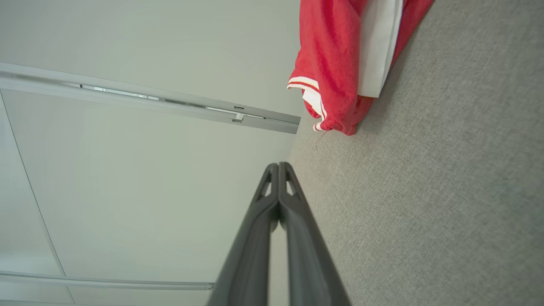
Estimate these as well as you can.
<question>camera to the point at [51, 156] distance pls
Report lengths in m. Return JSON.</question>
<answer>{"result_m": 0.670}</answer>
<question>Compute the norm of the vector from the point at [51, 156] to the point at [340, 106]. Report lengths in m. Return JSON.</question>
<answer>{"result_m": 0.952}</answer>
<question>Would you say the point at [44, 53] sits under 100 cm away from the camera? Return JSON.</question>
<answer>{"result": true}</answer>
